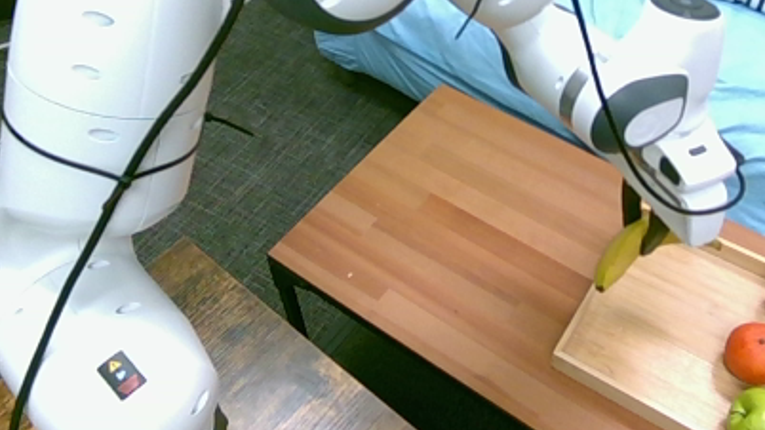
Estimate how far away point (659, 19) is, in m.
0.727
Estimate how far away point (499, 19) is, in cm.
55.9
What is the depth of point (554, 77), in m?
0.755
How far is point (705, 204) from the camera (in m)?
0.800
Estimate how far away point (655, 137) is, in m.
0.742
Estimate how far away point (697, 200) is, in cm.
79.6
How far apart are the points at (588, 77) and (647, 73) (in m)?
0.054
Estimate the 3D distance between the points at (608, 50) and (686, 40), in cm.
7.2
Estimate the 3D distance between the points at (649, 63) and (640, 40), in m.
0.025
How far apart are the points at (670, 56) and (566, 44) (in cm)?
10.0
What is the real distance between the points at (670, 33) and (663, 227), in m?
0.287
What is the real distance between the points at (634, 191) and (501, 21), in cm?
44.6
